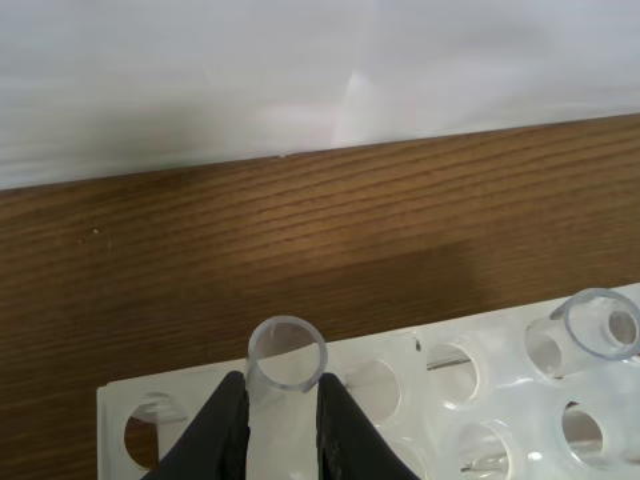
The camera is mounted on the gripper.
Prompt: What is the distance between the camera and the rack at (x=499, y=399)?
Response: The depth of the rack at (x=499, y=399) is 5.2 inches.

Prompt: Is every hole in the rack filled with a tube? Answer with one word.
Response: No

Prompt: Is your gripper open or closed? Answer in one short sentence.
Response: My gripper is partly open, with a gap between its fingers.

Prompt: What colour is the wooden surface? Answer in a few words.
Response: Dark brown

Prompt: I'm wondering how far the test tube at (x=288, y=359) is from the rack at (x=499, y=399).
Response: Measured in 3D, the distance from the rack at (x=499, y=399) to the test tube at (x=288, y=359) is 2.5 inches.

